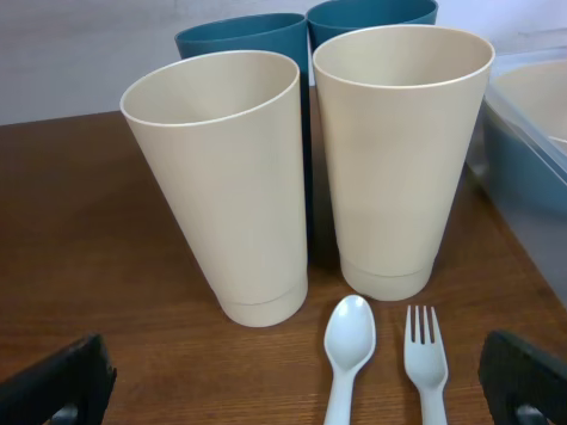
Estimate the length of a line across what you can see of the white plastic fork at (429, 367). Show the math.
True span ≈ 2.5 cm
Edges: (405, 367), (447, 367)
Span in the image = 447 − 405 = 42 px
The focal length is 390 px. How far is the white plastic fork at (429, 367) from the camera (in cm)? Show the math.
Distance = focal length × true span ÷ span in the image = 390 × 2.5 ÷ 42 = 23.2 cm
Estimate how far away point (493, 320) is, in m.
0.262
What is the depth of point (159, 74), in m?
0.213
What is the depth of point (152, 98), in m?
0.208
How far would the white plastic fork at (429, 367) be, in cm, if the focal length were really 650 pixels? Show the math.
Distance = focal length × true span ÷ span in the image = 650 × 2.5 ÷ 42 = 38.7 cm
